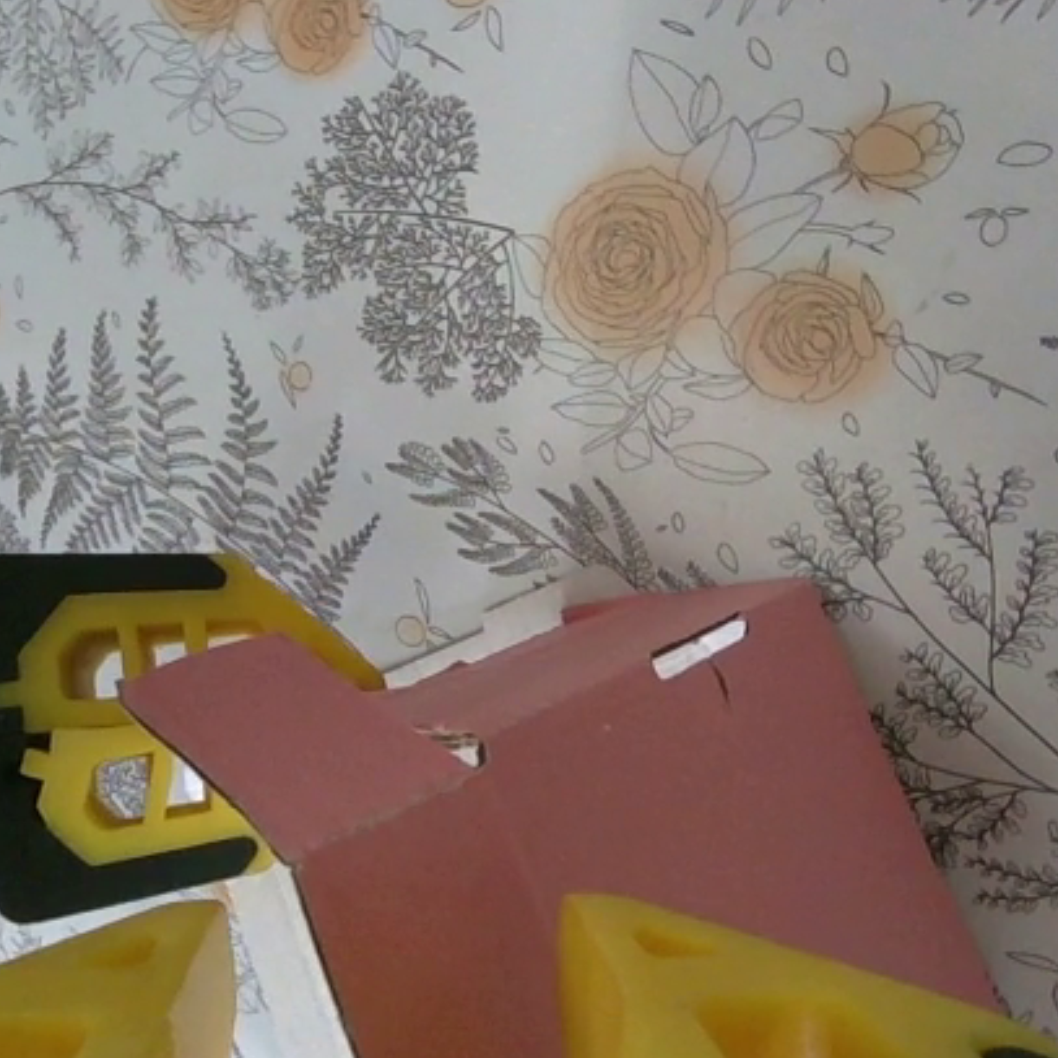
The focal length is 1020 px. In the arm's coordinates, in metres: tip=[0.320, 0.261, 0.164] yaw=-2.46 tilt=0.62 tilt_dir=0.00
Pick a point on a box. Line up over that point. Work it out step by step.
Box: pixel (723, 739)
Where the gripper would land: (468, 884)
Error right in the picture ≈ 0.013 m
Error up in the picture ≈ 0.001 m
Picture right, in the arm's axes = (cos(yaw), sin(yaw)) = (cos(-2.46), sin(-2.46)) = (-0.777, -0.630)
Picture up, in the arm's axes = (-sin(yaw), cos(yaw)) = (0.630, -0.777)
Move = error right × picture right + error up × picture up = 0.013 × (-0.777, -0.630) + 0.001 × (0.630, -0.777) = (-0.009, -0.009) m
Goal = tip + move = (0.320, 0.261) + (-0.009, -0.009) = (0.311, 0.252) m
Length of the move = √((-0.009)² + (-0.009)²) = 0.013 m
Lined up before the move (within 0.02 m)? 0.013 < 0.02, so yes
